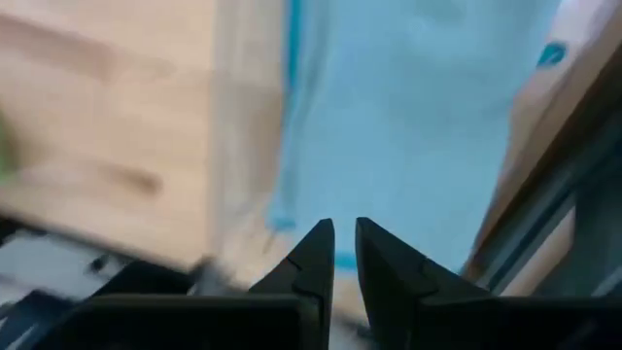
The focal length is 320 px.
The distance between the lens and point x=555, y=164 is 18.6 cm.
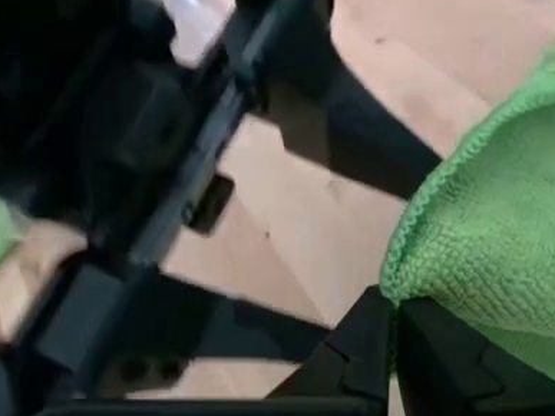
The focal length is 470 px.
The distance between the lens and point x=231, y=39 is 13.6 cm.
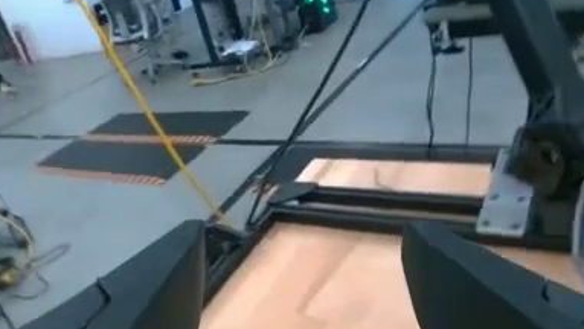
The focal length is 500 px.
The distance between the lens and point x=279, y=96 is 373.2 cm.
